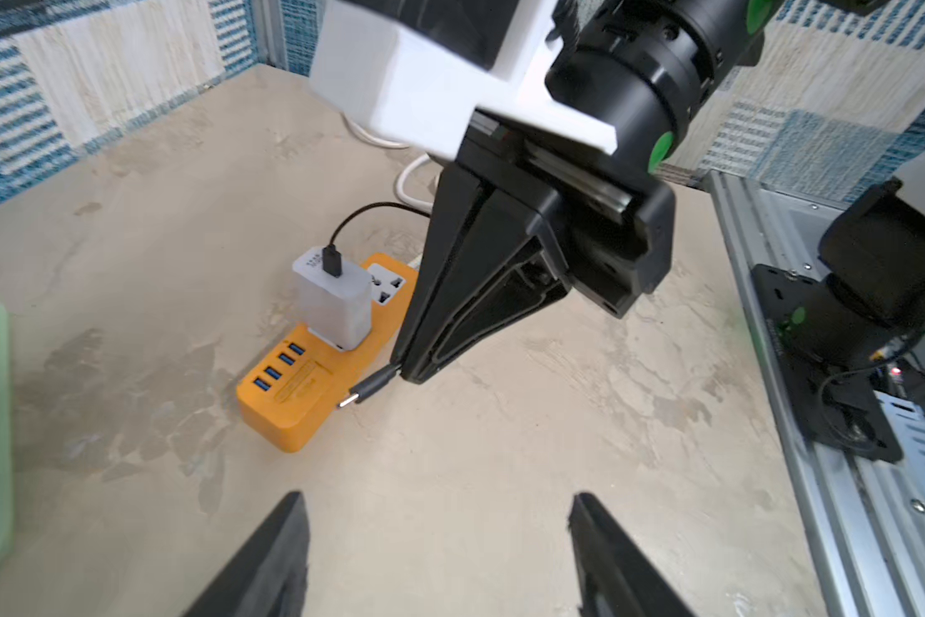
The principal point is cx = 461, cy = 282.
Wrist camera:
<question>In cm, what are the coordinates of the white adapter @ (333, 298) in a camera-aligned frame (x right, y forward, z up) whose origin is the gripper's fingertip point?</question>
<answer>[-7.1, 17.3, 3.7]</answer>
<question>If the gripper's fingertips are the origin and the axes are the camera's (x right, y forward, z up), what are the orange power strip's coordinates in cm?</question>
<answer>[-9.3, 18.1, -1.2]</answer>
